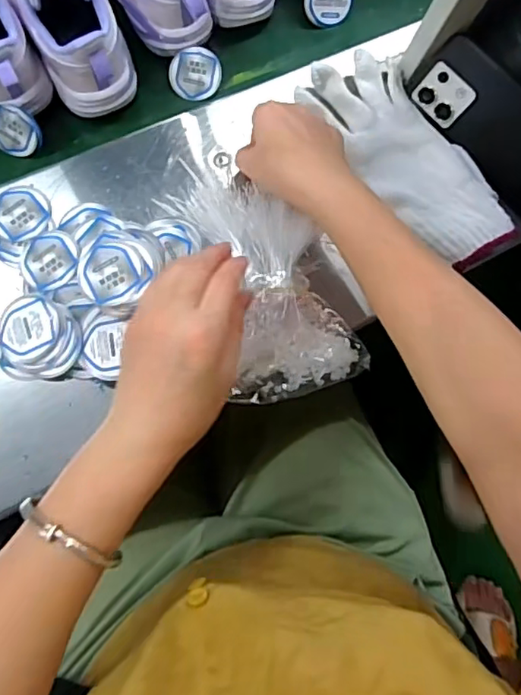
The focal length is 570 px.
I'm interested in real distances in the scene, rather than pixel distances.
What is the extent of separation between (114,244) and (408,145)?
0.875 feet

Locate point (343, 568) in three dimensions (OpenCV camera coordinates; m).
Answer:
(0.064, 0.161, 0.493)

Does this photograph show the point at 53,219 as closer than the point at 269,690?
No

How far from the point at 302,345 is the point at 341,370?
3.4 cm

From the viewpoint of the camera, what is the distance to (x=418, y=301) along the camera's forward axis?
14.18 inches

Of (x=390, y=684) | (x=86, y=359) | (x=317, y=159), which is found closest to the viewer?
(x=390, y=684)

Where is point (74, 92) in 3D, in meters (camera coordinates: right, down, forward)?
(-0.162, -0.221, 0.456)

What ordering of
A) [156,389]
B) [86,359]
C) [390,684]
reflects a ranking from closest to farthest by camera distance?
[390,684] → [156,389] → [86,359]

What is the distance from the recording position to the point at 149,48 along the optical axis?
0.499 metres

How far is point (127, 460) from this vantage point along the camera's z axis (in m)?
0.335

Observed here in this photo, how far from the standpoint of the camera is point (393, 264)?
0.366 metres

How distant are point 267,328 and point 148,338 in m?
0.114

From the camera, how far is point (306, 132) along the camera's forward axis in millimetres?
400

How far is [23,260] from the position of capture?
1.454 ft

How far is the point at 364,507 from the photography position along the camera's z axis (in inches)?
21.97

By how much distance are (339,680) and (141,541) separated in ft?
0.983

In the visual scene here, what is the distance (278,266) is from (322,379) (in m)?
0.091

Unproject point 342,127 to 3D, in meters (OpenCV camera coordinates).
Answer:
(0.075, -0.199, 0.485)

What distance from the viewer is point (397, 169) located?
47.4cm

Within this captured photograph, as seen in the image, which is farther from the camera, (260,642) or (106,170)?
(106,170)

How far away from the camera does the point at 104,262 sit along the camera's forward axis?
16.43 inches

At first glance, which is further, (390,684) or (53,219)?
(53,219)

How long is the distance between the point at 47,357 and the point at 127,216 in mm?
127
